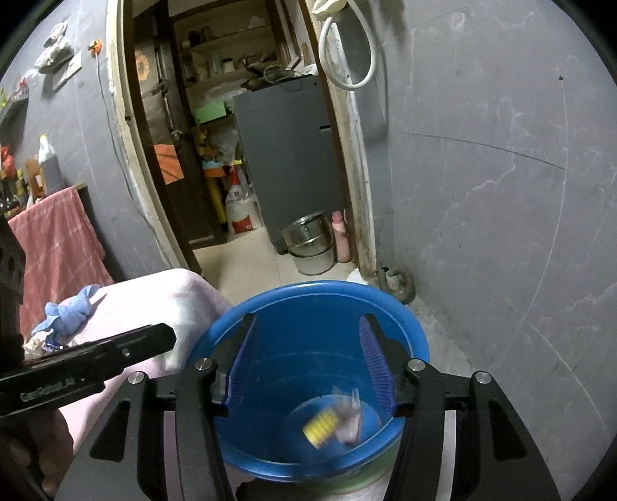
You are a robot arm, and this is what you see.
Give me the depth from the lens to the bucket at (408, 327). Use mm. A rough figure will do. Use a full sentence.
The bucket at (408, 327) has a depth from the camera of 235 mm.
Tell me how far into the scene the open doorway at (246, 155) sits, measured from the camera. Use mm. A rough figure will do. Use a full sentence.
Relative to the camera, the open doorway at (246, 155) sits at a depth of 991 mm.
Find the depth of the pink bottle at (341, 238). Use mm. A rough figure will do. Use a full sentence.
The pink bottle at (341, 238) appears at a camera distance of 1041 mm.
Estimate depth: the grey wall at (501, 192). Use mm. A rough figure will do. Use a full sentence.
Judging by eye, the grey wall at (501, 192) is 325 mm from the camera.
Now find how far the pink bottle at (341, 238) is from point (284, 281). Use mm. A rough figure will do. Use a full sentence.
distance from point (284, 281) to the pink bottle at (341, 238) is roughly 327 mm
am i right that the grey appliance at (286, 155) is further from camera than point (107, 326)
yep
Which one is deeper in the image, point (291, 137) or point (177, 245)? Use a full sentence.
Seen from the camera, of point (177, 245) and point (291, 137) the further one is point (291, 137).
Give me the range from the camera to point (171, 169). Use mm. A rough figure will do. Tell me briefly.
Measured from the camera, point (171, 169) is 1289 mm away.
